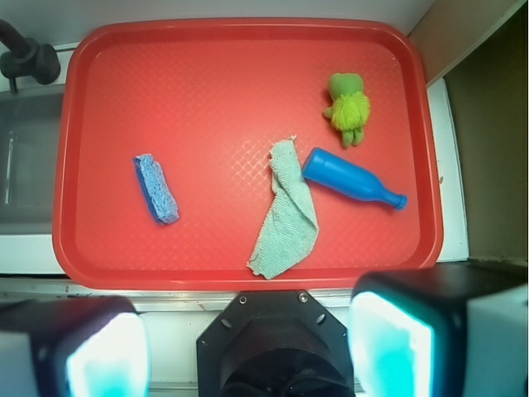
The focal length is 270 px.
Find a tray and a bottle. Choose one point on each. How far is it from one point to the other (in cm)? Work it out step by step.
Tray: at (248, 49), depth ≈ 30.7 cm
Bottle: at (351, 178), depth ≈ 26.6 cm
Offset in the image plane ≈ 18.3 cm
Depth offset = 30.7 − 26.6 = 4.1 cm
Total distance = √(offset in the image plane² + depth offset²) = √(18.3² + 4.1²) = 18.8 cm
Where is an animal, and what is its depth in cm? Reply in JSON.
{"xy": [348, 109], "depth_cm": 27.4}
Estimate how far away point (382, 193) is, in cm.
26.9
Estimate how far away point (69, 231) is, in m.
0.28
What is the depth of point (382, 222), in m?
0.29
